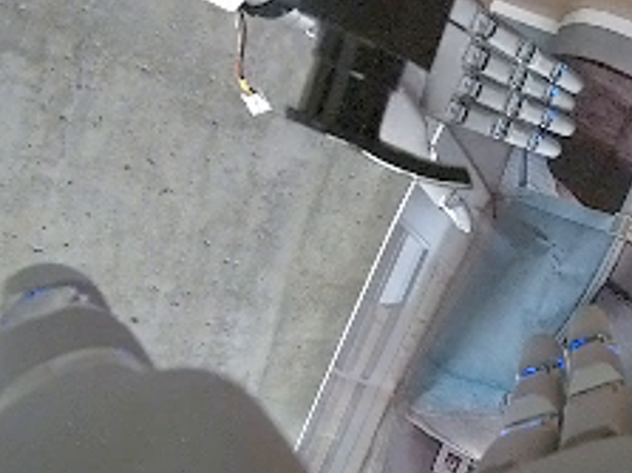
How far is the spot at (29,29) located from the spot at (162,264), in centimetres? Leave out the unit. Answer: 31.0
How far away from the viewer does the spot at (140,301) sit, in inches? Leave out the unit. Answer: 38.8
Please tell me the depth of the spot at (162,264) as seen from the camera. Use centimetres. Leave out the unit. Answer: 98.1
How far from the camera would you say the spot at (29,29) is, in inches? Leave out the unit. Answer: 32.1
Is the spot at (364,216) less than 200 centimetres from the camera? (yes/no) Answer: Yes
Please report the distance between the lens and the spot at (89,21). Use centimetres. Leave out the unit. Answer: 83.9
